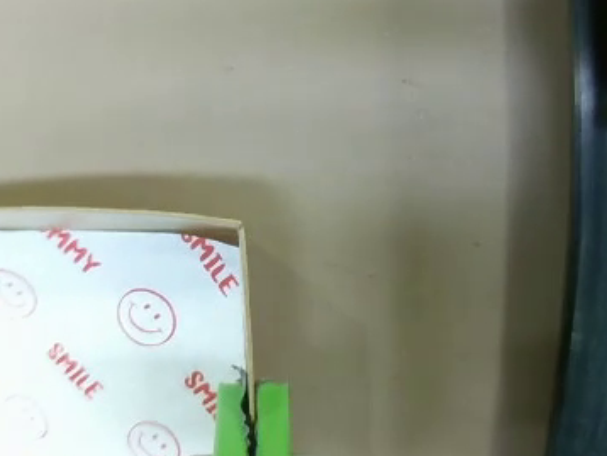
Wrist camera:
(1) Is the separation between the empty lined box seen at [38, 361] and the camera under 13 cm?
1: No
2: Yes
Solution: 1: No
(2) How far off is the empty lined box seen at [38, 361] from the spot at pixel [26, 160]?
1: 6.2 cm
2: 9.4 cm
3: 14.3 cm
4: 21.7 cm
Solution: 1: 6.2 cm
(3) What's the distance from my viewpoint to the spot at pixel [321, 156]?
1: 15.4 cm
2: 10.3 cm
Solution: 1: 15.4 cm
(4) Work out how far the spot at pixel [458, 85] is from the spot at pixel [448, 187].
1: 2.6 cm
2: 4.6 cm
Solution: 1: 2.6 cm
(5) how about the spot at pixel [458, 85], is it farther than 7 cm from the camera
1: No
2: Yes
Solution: 2: Yes
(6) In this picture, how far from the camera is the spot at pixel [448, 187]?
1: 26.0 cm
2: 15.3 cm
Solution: 2: 15.3 cm
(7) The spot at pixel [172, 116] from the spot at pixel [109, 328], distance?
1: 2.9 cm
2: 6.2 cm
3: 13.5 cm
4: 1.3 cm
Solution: 2: 6.2 cm
